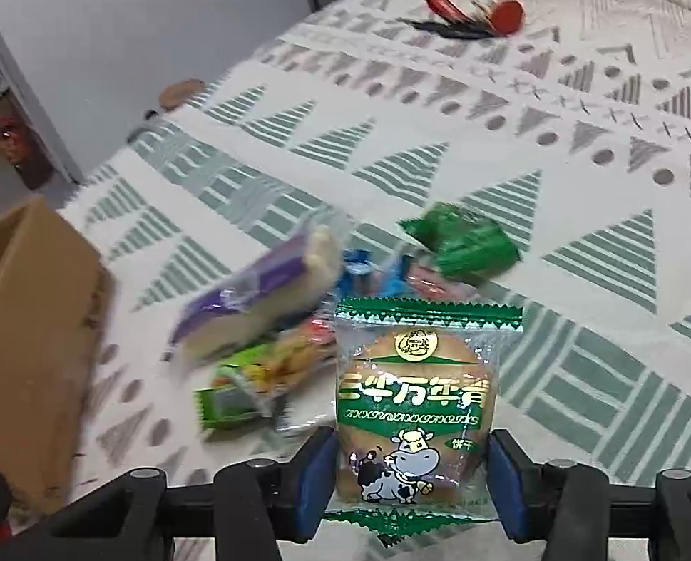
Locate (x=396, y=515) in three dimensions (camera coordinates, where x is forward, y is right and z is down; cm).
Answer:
(12.7, 1.2, 6.0)

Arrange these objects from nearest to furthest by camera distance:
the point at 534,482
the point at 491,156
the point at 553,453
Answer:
the point at 534,482 < the point at 553,453 < the point at 491,156

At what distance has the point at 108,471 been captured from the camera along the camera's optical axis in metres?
0.286

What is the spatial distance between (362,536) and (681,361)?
17.2cm

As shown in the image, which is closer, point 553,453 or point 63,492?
point 553,453

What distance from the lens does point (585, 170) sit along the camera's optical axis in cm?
32.8

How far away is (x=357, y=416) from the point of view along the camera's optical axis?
0.137 m

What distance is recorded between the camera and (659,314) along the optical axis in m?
0.239

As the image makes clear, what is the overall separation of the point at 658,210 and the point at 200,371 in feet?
0.970

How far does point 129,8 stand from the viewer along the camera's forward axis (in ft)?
4.152

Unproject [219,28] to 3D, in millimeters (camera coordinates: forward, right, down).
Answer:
(1488, -404, -773)

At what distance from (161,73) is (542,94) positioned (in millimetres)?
1331

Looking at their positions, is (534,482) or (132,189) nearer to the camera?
(534,482)

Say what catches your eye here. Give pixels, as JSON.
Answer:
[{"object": "shiny clear-and-green film biscuit packet", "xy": [416, 405]}]

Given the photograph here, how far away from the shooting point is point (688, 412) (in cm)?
20.3

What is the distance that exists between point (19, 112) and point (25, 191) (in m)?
0.325

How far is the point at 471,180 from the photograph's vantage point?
1.167 feet

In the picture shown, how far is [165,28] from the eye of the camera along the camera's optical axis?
4.496 ft
